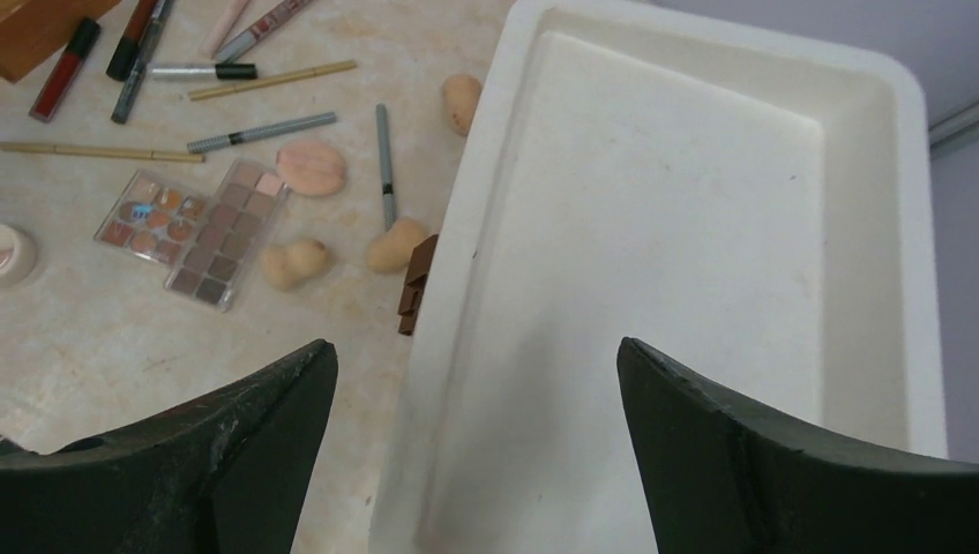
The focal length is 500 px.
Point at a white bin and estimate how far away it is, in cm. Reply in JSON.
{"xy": [692, 230], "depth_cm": 23.2}
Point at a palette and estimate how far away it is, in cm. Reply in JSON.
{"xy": [196, 237], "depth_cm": 41.8}
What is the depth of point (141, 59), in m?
0.45
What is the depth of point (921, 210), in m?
0.21
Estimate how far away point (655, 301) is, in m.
0.22
